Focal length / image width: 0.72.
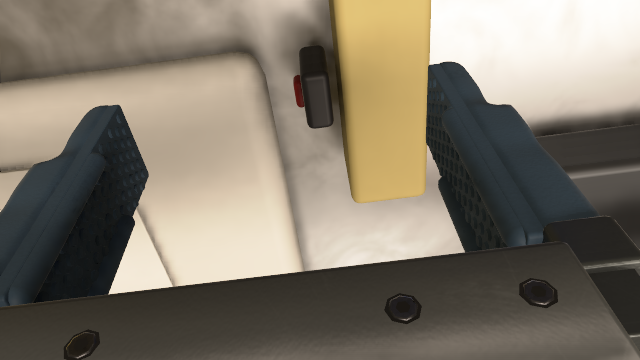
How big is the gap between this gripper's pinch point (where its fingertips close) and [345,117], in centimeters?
12.5

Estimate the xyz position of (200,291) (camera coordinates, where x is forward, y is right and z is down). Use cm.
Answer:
(6.8, -1.7, 1.6)

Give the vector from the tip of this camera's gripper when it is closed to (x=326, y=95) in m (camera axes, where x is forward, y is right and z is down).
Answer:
(0.111, 0.017, -0.029)

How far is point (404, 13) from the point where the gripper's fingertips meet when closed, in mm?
119

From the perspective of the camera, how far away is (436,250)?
0.43m

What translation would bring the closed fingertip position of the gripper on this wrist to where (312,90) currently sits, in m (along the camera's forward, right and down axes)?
(0.108, 0.009, -0.031)

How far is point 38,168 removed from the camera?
118mm

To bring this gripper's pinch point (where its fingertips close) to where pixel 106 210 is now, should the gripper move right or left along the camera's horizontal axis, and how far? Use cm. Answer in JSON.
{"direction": "left", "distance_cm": 4.5}

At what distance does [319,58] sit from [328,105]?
1.11 inches

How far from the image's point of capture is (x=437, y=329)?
0.192ft

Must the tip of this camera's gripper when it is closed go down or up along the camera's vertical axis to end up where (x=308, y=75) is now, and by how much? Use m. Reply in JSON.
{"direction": "up", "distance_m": 0.039}

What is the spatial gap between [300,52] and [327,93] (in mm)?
39

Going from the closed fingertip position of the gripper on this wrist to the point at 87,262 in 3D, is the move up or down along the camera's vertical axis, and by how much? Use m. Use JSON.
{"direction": "down", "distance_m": 0.039}

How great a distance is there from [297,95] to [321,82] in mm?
23

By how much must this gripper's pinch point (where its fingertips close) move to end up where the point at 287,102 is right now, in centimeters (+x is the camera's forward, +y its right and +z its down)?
(17.6, -1.0, -3.6)

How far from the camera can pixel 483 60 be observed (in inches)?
12.50

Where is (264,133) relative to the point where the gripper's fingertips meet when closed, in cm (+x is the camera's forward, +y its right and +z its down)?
(15.5, -2.3, -1.2)

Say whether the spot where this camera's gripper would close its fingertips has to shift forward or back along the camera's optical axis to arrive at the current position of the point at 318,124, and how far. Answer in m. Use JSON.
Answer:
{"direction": "forward", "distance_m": 0.121}

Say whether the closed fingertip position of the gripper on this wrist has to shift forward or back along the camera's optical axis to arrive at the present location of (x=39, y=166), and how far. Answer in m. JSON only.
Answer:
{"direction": "back", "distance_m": 0.033}

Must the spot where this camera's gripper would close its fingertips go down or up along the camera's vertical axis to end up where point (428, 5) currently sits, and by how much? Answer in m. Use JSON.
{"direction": "up", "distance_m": 0.069}
